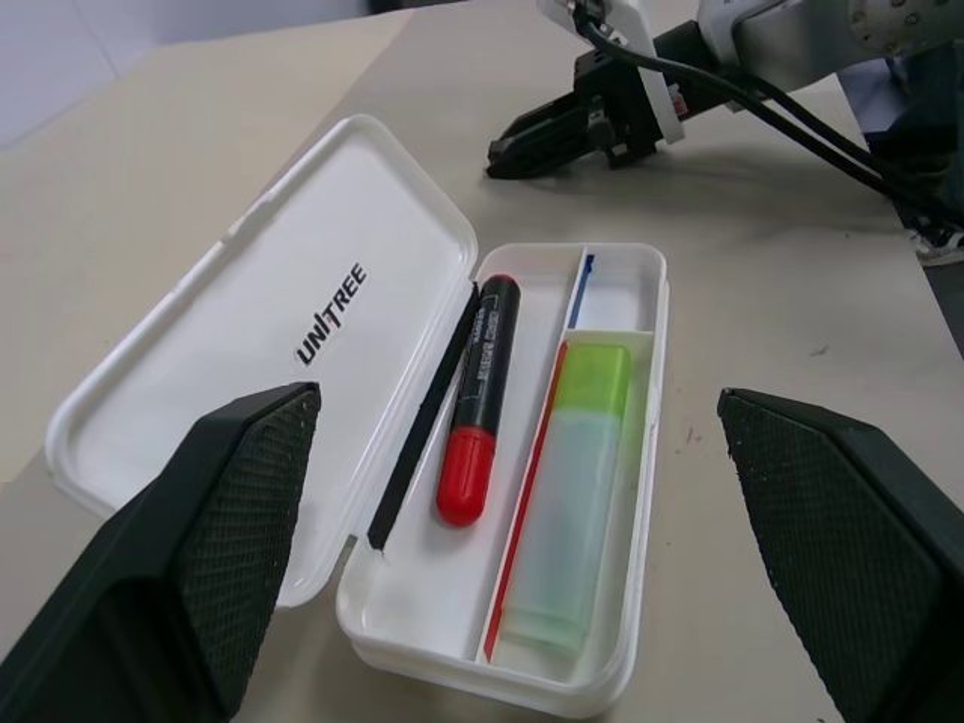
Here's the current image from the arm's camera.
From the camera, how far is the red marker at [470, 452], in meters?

About 0.196m.

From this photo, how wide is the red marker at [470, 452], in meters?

About 0.015m.

